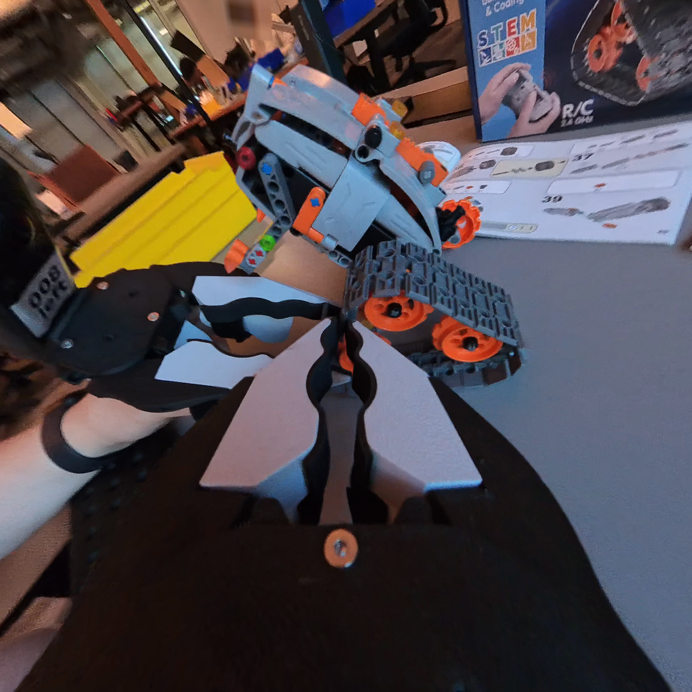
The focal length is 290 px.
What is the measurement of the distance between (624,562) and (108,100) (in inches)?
298.22

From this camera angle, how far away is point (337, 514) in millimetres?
161

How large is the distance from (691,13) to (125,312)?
1.281 ft

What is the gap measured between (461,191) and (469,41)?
128 mm

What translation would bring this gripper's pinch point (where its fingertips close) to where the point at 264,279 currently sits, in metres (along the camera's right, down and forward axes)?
(-0.051, -0.030, 0.035)

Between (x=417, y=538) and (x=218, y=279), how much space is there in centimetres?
18.1

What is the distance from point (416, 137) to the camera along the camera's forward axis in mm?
403

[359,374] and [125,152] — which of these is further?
[125,152]

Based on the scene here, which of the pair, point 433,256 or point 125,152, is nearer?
point 433,256

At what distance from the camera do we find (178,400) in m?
0.146

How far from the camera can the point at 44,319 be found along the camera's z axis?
15.0 centimetres

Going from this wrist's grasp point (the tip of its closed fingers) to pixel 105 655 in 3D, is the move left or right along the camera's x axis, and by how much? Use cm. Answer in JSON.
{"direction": "left", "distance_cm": 3.1}

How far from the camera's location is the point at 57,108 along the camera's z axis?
15.187 ft

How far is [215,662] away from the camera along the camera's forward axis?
0.127ft

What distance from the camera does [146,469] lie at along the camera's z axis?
225mm

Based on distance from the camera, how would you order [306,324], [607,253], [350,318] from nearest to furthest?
[350,318], [607,253], [306,324]

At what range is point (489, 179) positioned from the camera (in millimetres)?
264

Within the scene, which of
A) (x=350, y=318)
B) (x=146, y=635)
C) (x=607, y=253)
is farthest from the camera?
(x=607, y=253)

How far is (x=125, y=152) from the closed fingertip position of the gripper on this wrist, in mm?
2522

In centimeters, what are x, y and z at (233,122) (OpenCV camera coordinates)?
(-118.9, -236.4, 306.4)

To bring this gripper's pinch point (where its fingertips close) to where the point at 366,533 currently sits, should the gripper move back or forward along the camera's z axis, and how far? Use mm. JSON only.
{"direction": "back", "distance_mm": 101}

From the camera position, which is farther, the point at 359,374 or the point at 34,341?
the point at 34,341

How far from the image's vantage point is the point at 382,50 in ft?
6.846

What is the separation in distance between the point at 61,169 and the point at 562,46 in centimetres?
291.2

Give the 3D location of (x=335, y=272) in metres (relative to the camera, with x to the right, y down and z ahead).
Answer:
(-0.011, -0.076, 0.301)

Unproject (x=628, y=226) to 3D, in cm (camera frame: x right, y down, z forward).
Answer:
(17.7, -7.5, 18.2)

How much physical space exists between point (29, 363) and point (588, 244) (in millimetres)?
4558
